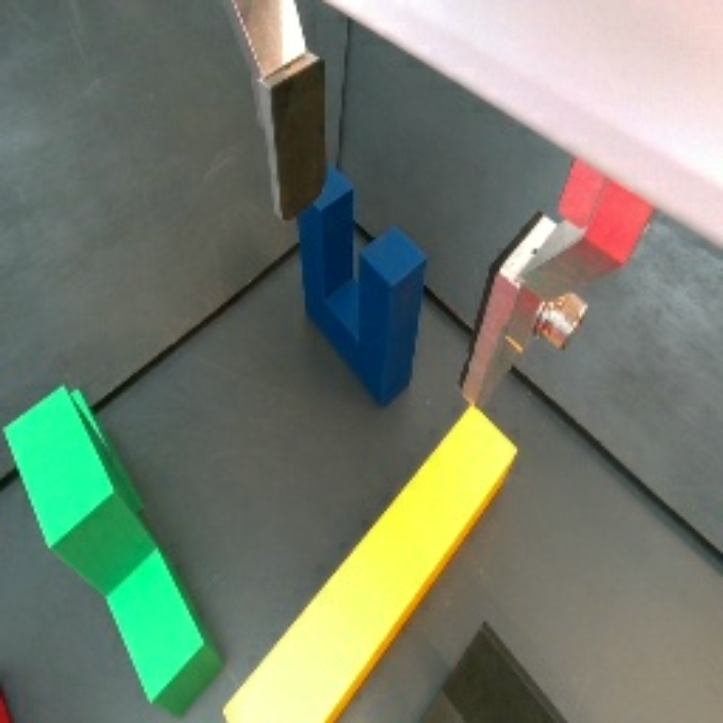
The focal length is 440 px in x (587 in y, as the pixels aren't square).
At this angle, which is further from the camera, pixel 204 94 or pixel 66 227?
pixel 204 94

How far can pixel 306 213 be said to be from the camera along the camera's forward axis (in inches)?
12.18

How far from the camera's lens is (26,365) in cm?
30.9

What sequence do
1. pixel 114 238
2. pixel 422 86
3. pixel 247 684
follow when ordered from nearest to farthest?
pixel 247 684
pixel 114 238
pixel 422 86

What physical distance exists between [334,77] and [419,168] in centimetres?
11.8

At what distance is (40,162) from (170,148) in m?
0.090

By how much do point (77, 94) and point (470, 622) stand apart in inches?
14.99

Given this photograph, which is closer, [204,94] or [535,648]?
[535,648]

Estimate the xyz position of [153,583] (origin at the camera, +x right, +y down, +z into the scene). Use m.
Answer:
(-0.107, 0.088, 0.236)

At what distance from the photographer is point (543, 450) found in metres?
0.326

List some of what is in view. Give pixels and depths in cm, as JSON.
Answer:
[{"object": "long yellow bar", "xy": [382, 594], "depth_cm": 24.1}]

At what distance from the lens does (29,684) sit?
253mm

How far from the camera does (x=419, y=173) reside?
1.297 feet

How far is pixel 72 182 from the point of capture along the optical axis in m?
0.316

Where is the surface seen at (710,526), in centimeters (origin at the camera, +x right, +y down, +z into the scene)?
(23.3, 7.9, 28.5)

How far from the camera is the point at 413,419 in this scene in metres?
0.338

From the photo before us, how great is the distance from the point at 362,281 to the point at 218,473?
14.5 cm

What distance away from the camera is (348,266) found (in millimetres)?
345
